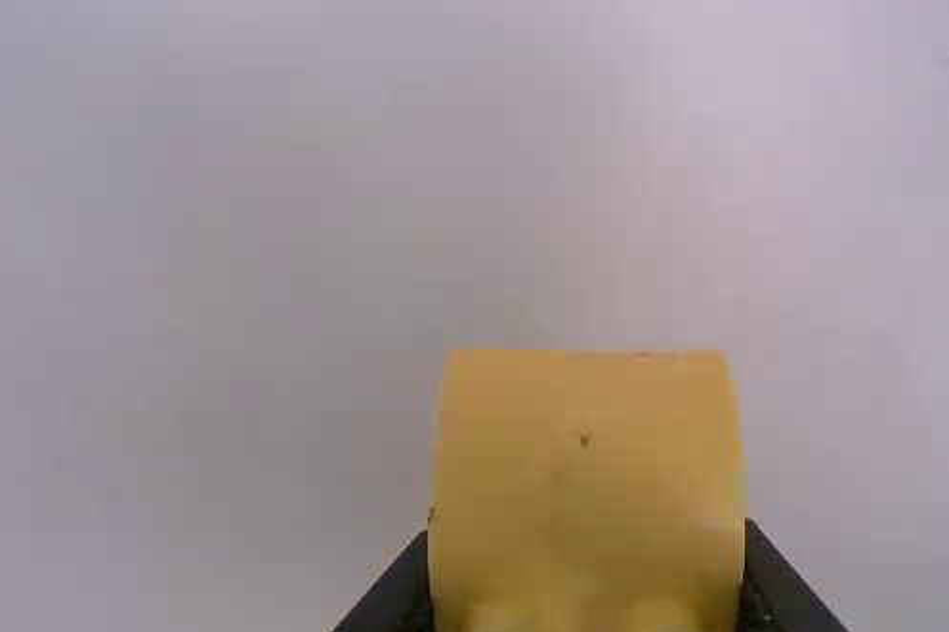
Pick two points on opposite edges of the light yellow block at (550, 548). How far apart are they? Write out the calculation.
Real span ~ 3.3 cm
Edge pixels: (430, 548), (741, 548)
Span in the image = 741 - 430 = 311 px
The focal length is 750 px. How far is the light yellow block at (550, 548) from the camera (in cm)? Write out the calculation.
Depth = focal length * real span / span in the image = 750 * 3.3 / 311 = 8.0 cm
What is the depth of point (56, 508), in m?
0.178
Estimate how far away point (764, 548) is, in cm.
8.3
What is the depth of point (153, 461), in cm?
17.4
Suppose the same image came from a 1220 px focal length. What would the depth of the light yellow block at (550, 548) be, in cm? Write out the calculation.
Depth = focal length * real span / span in the image = 1220 * 3.3 / 311 = 12.9 cm
